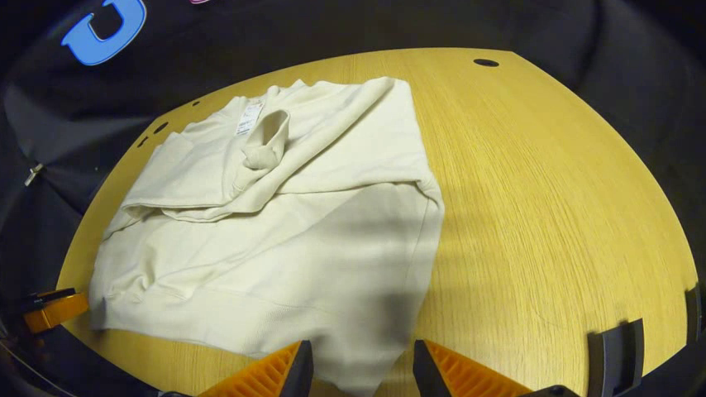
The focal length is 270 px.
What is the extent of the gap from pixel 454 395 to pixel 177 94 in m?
0.931

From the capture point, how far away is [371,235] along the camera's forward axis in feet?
0.695

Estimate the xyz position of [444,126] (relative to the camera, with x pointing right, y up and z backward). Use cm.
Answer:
(11.3, 10.5, -31.1)

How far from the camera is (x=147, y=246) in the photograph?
0.887ft

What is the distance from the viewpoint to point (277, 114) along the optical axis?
0.275 metres

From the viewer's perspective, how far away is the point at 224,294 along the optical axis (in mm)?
199

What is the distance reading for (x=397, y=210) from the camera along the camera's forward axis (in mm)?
225

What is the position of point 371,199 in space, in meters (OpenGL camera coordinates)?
(0.017, -0.001, -0.239)

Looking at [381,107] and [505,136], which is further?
[381,107]

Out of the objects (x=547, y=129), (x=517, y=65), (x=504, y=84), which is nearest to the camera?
(x=547, y=129)

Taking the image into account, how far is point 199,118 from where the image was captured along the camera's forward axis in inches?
21.52

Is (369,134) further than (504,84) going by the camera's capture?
No

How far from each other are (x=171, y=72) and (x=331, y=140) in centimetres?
62.6

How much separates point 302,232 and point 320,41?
1.944 ft

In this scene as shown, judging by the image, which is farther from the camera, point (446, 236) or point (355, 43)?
point (355, 43)

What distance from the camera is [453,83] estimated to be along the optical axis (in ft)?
1.314

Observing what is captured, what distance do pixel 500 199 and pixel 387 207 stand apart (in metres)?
0.107

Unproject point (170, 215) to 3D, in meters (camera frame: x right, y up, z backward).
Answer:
(-0.229, -0.016, -0.277)

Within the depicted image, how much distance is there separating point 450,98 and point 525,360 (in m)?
0.388

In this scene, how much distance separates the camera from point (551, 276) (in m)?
0.158

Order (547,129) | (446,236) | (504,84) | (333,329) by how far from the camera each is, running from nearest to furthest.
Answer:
(333,329), (446,236), (547,129), (504,84)

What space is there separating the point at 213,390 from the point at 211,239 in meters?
0.208

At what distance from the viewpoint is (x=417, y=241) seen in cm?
20.3
